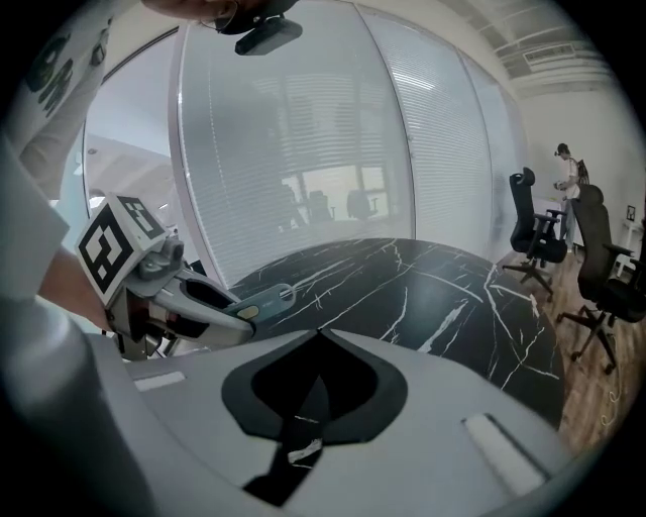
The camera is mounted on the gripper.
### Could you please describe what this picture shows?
A wide-angle view of an office-like room shows a dark marble-patterned table, a hand-held gripper with a black-and-white marker cube, black office chairs, glass panels with blinds and a person in the background.

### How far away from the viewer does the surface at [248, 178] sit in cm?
55.7 centimetres

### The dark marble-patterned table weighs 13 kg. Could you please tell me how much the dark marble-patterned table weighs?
The dark marble-patterned table weighs 13 kg.

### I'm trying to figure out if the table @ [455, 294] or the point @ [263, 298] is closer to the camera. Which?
the point @ [263, 298]

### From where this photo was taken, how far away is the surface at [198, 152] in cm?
46.6 centimetres

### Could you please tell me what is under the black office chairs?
A wood-look floor.

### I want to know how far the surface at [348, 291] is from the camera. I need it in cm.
34.5 centimetres

